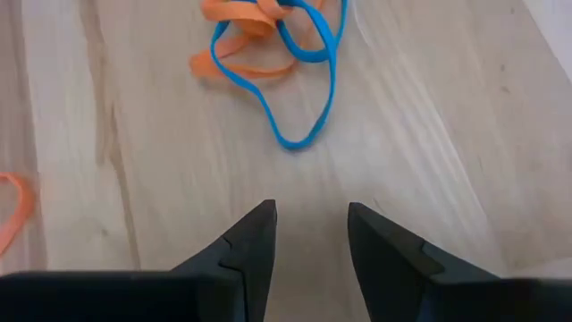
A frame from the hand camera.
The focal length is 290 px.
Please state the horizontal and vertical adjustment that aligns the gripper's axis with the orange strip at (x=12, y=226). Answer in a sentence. Aligning the claw with the orange strip at (x=12, y=226) in the gripper's frame takes 14.6 cm left and 2.4 cm down.
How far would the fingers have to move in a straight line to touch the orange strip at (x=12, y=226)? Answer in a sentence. The orange strip at (x=12, y=226) is located 15.0 cm from the end effector's fingertips.
